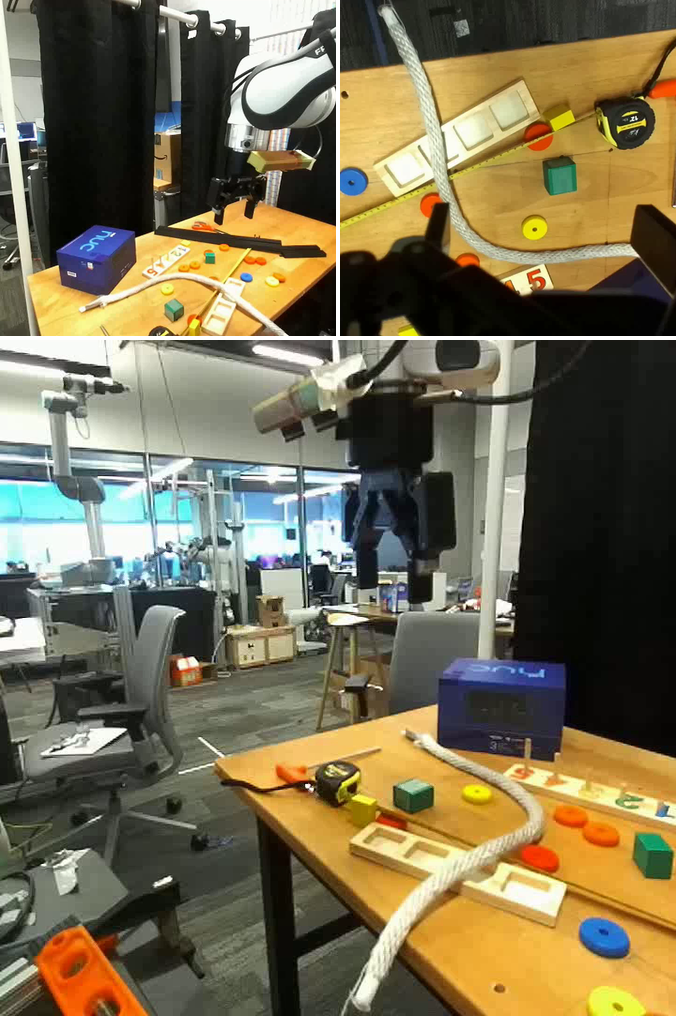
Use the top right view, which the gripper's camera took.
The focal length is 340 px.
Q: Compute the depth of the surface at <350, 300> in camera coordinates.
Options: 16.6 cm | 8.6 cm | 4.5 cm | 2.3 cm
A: 8.6 cm
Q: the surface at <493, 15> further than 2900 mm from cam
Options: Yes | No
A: No
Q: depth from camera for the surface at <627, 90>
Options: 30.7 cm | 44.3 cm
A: 44.3 cm
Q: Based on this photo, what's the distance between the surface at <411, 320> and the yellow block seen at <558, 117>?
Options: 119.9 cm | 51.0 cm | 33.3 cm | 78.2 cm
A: 33.3 cm
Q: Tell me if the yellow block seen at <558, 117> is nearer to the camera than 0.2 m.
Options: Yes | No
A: No
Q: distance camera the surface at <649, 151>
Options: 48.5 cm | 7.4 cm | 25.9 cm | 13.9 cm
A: 48.5 cm
